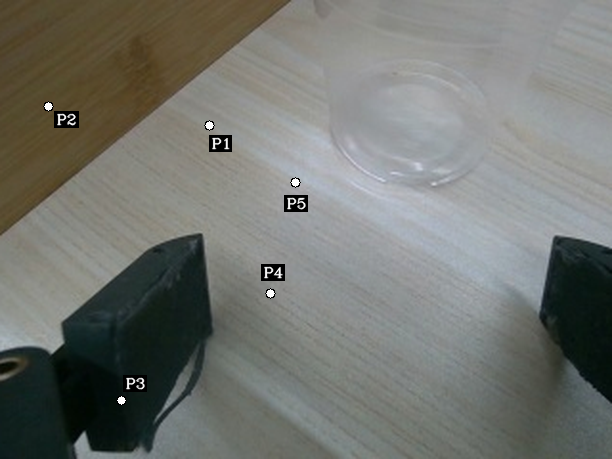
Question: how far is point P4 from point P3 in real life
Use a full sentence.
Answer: The segment joining point P3 and point P4 has a length of 0.049 m.

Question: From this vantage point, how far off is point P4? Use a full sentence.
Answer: The scene depth at point P4 is 0.106 m.

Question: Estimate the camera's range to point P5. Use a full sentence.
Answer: From the viewpoint of this photo, point P5 is 0.122 m away.

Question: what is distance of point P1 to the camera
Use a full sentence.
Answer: The distance between the lens and point P1 is 0.135 m.

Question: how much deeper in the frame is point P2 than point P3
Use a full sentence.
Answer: Subtracting the depth of point P3 from that of point P2 gives 0.050 m.

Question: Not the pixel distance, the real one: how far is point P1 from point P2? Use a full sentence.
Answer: The distance of point P1 from point P2 is about 0.042 m.

